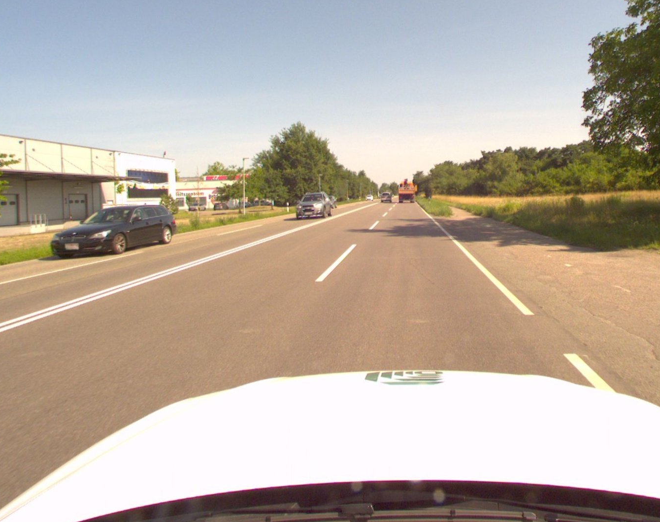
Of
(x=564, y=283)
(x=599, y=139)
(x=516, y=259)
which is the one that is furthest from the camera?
(x=599, y=139)

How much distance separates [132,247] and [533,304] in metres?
13.6

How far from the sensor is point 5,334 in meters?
6.14

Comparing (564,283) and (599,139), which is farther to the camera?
(599,139)

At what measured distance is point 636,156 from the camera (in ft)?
61.1

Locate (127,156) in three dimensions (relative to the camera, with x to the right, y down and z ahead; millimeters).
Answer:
(-26925, -14439, 68307)

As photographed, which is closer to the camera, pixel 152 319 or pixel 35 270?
pixel 152 319

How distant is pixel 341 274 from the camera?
9.23 meters

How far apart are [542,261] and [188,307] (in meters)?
7.60

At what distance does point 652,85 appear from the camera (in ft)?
48.2

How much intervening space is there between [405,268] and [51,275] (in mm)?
7710

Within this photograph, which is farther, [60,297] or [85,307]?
[60,297]

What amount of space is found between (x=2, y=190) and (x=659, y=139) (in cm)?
2943

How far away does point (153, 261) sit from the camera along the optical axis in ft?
41.5

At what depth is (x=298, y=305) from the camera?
271 inches

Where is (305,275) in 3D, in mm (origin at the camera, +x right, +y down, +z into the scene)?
(-384, 232, 9276)

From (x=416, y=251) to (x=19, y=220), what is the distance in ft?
167

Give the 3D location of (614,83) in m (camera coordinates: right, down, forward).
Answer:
(11.22, -6.81, 16.62)

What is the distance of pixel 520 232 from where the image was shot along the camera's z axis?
17.7 m

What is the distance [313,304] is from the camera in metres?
7.02

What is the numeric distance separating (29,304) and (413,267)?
6.40 metres

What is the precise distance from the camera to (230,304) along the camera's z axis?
7.15 meters

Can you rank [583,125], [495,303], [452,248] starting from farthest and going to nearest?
1. [583,125]
2. [452,248]
3. [495,303]
